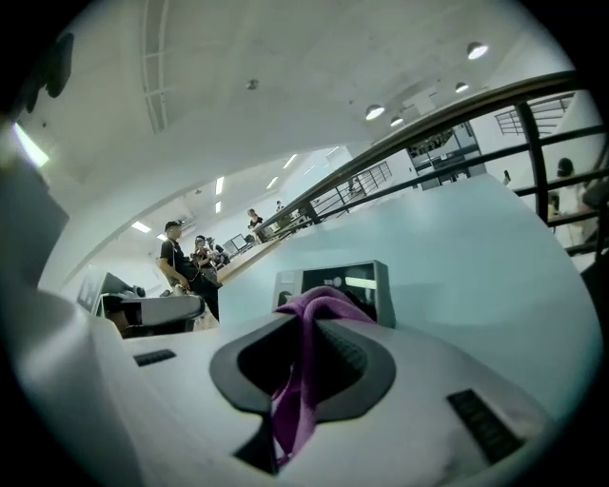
Compare the surface at (422, 168) with the surface at (427, 222): which one is closer to the camera? Tell me briefly.
=> The surface at (427, 222) is closer.
How far is the surface at (183, 160) from where the picture was taken? A rough figure will do. Tell me briefly.
=> Estimated at 1.7 m.
From where the camera sits, does the surface at (333, 111) lie nearer than the surface at (429, 282)? Return a boolean.
=> false
How much distance separates the camera from the surface at (251, 113)? A rough figure will do. Tell me briefly.
=> Its depth is about 2.1 m.
How far does the camera sit from the surface at (211, 175)? A rough figure will do. Tell me briefly.
=> It's roughly 2.0 m from the lens.
